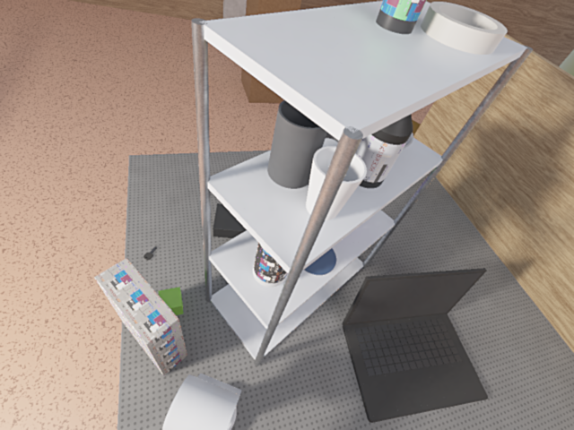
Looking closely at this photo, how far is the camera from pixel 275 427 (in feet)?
2.051

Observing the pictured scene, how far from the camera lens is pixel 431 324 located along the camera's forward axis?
2.701ft

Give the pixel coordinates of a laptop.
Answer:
(411, 344)

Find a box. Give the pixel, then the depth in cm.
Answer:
(144,314), 50.5 cm

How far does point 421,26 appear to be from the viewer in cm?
40.4

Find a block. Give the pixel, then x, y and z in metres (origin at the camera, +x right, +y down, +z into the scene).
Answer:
(172, 299), at (-0.264, 0.196, 0.703)

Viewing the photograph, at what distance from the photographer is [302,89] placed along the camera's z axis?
241mm

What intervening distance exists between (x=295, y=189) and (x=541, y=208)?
2.838 ft

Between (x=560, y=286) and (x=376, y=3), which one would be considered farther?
(x=560, y=286)

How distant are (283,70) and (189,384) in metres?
0.401

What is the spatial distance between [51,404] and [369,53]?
1.470m

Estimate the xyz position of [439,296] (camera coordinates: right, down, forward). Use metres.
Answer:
(0.385, 0.206, 0.770)

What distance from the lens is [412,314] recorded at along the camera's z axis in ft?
2.670

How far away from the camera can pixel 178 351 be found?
614 millimetres

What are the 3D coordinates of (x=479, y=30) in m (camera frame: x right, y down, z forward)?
(0.225, -0.216, 0.356)

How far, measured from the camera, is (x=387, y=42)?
0.344 m

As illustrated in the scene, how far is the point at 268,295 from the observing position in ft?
1.870

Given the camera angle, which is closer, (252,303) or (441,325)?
(252,303)

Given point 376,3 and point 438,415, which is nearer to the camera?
point 376,3

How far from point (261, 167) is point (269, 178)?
0.085ft
